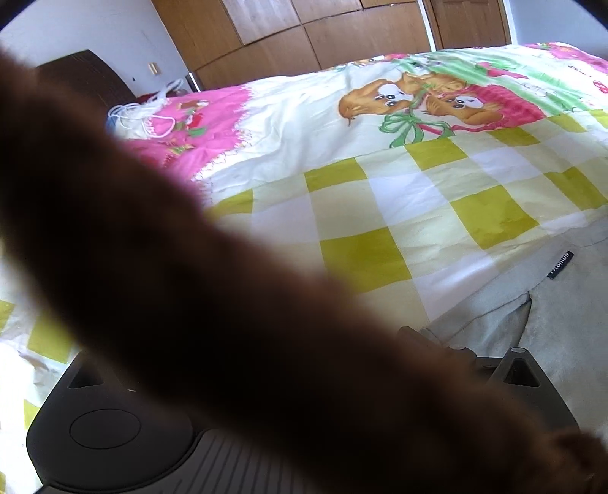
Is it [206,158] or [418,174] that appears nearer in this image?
[418,174]

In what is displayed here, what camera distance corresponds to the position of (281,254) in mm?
211

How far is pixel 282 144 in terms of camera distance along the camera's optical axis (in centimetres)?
40.9

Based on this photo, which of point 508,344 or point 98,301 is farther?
point 508,344

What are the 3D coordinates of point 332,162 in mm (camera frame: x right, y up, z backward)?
(30, 110, -301)

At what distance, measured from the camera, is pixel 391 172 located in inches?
9.92

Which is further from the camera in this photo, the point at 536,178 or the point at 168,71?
the point at 168,71

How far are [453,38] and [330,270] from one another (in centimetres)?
282.9

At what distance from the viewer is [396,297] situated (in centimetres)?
17.0

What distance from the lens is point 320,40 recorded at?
145.9cm

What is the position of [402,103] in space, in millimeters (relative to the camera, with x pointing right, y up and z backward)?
(152, 248, -376)

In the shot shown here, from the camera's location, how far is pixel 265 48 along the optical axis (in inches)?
58.57

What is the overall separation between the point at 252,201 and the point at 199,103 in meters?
0.693

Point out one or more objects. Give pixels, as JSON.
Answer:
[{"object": "white cord", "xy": [151, 113]}, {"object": "pants", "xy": [550, 323]}]

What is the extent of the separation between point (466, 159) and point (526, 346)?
0.634 ft

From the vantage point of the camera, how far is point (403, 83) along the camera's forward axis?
44.1cm

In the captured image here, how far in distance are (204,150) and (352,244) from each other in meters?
0.383

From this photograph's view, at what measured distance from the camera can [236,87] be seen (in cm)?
77.6
